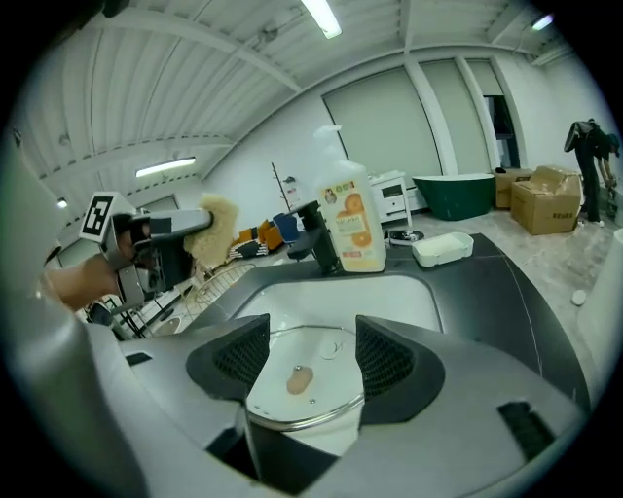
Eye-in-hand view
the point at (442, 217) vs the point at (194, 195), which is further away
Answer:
The point at (194, 195)
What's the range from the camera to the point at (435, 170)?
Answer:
195 cm
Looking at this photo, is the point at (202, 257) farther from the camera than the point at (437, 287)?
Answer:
No
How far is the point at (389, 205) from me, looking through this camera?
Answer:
202 cm
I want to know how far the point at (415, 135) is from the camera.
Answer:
184 cm
